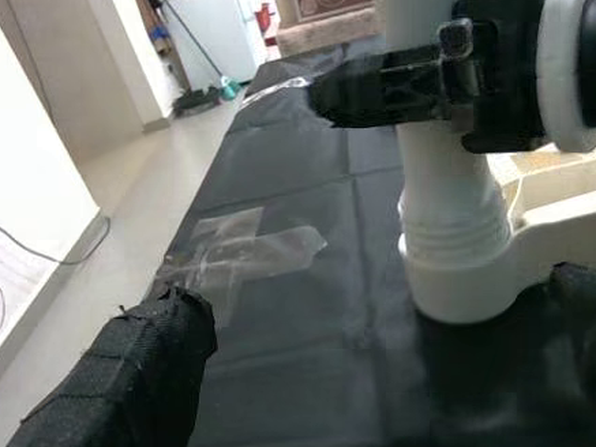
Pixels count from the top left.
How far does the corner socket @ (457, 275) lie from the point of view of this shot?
257 millimetres.

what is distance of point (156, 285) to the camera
390 millimetres.

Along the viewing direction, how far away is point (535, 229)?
259 millimetres.

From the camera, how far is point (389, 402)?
234 millimetres.

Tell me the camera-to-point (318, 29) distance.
1219 millimetres.

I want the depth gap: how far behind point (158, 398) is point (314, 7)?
1166 millimetres.

